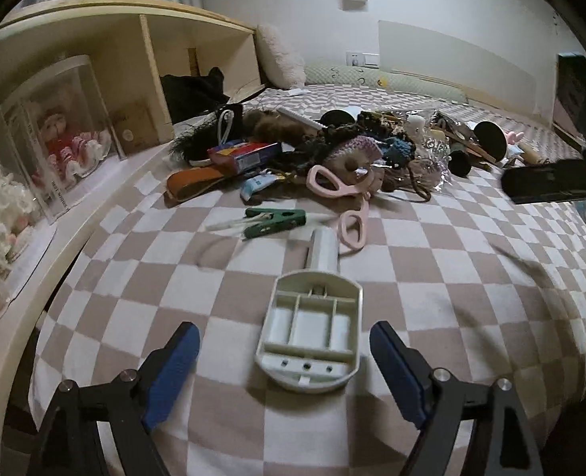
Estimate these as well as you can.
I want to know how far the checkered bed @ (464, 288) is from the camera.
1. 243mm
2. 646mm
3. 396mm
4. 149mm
4
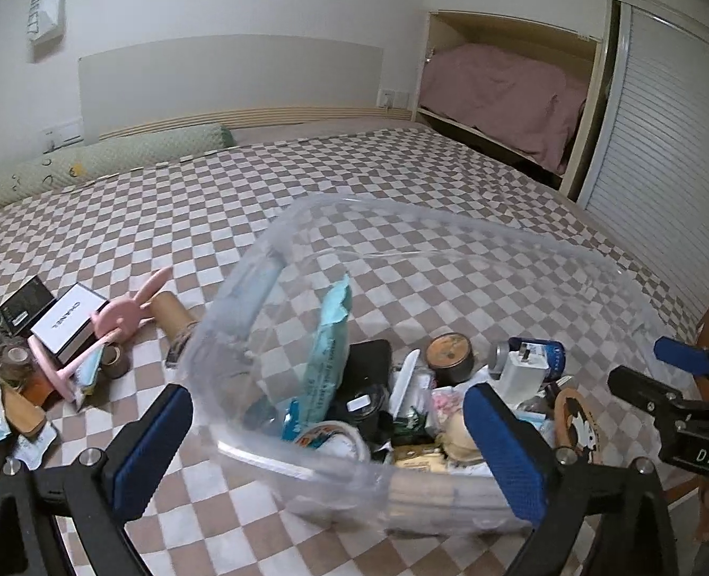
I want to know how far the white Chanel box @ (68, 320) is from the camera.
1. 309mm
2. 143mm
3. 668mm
1
